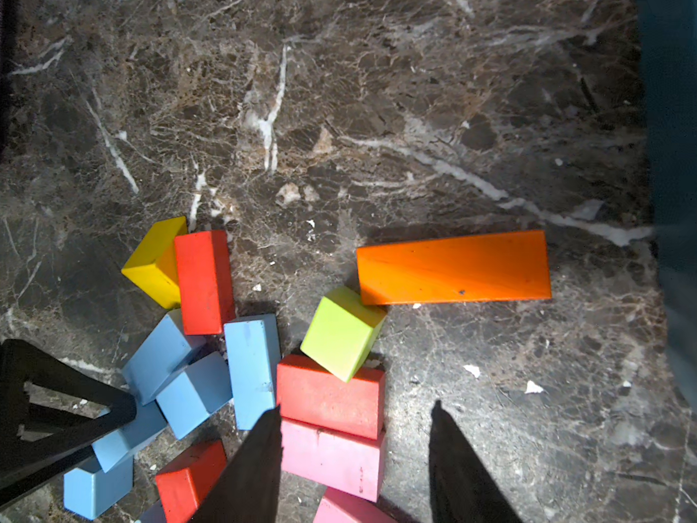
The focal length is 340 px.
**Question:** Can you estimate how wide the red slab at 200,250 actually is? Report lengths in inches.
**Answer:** I'd estimate 1.3 in.

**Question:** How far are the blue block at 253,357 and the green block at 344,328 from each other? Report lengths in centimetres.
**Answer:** Estimated: 6.9 cm.

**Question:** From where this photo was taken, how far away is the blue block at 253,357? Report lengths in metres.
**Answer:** Roughly 0.199 m from the viewpoint.

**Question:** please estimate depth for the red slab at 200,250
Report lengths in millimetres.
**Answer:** The depth is 211 mm.

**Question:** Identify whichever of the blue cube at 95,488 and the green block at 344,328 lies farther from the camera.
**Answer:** That would be the blue cube.

